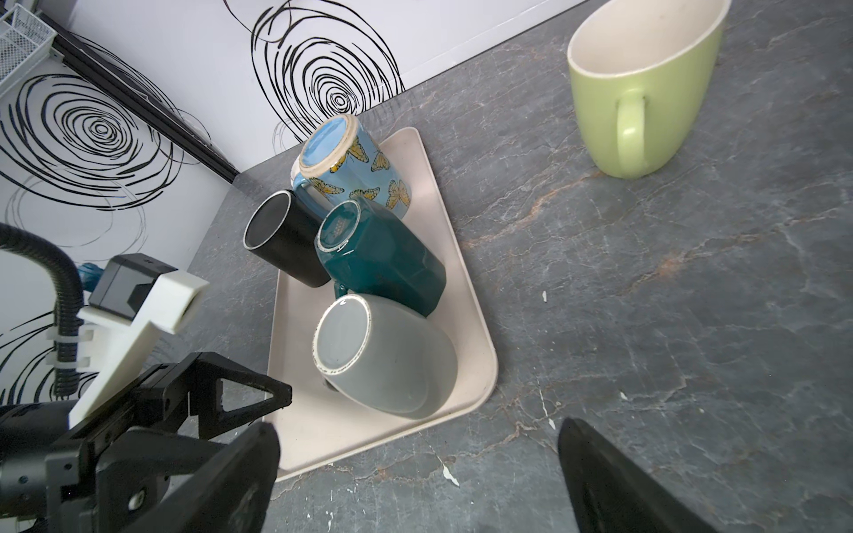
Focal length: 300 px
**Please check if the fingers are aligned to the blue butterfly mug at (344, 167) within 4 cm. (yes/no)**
No

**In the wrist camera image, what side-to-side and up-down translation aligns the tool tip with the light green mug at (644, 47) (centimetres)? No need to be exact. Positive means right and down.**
17, -12

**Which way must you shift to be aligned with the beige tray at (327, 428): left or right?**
left

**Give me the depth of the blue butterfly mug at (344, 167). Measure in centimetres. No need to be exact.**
31

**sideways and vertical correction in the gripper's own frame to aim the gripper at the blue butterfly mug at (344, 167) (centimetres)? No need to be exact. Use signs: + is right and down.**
-7, -3

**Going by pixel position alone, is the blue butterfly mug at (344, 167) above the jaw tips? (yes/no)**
Yes

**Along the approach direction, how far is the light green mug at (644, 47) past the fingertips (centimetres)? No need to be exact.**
20

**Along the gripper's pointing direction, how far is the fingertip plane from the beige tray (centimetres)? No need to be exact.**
14

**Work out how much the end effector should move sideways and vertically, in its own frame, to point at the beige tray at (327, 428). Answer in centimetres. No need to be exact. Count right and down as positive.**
-9, 18

